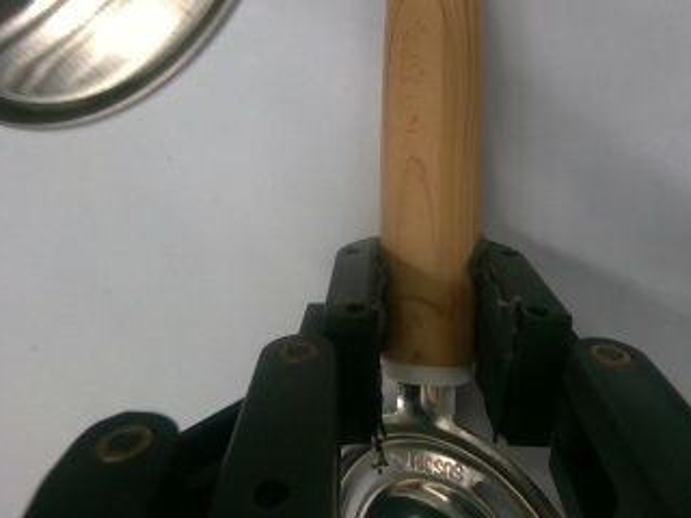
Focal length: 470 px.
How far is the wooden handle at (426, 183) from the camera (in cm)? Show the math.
True size ≈ 1.9 cm
Opposite edges: (384, 183), (479, 184)
Size in pixels = √((479 − 384)² + (184 − 183)²) = 95 px
Depth = focal length × true size ÷ size in pixels = 470 × 1.9 ÷ 95 = 9.4 cm
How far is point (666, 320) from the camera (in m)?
0.11
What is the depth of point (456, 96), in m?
0.09
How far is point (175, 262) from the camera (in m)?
0.14
